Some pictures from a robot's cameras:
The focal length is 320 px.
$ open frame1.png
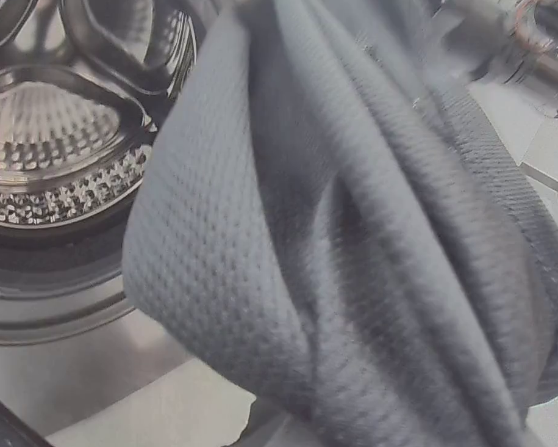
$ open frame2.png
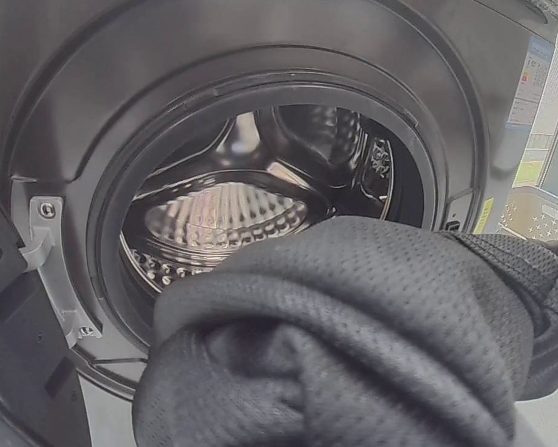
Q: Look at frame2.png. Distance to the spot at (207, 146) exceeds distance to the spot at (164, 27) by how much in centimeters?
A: 33.5 cm behind.
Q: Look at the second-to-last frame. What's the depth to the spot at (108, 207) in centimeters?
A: That's 39.4 cm.
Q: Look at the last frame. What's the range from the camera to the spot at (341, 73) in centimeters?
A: Estimated at 20.7 cm.
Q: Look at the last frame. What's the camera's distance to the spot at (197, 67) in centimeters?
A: I'd estimate 18.3 cm.
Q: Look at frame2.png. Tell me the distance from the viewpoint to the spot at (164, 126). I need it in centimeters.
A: It's 19.6 cm away.
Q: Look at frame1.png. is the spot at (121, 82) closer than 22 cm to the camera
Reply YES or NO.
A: NO
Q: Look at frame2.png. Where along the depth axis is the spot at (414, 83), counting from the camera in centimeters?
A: It's 22.5 cm away.
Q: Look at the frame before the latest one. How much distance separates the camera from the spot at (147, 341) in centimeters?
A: 47.2 cm, roughly.
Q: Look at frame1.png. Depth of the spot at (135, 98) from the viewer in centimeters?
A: Looks like 55.4 cm.
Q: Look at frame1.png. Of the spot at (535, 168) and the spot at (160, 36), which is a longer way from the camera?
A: That would be the spot at (535, 168).
